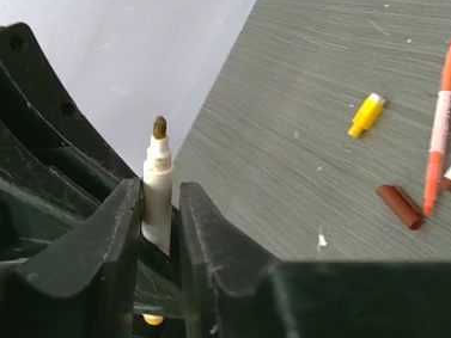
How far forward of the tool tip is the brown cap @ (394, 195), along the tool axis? 0.108 metres
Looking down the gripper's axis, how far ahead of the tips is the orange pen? 0.135 metres
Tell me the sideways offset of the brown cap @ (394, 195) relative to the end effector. 0.173 metres right
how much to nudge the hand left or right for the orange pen 0.201 metres right
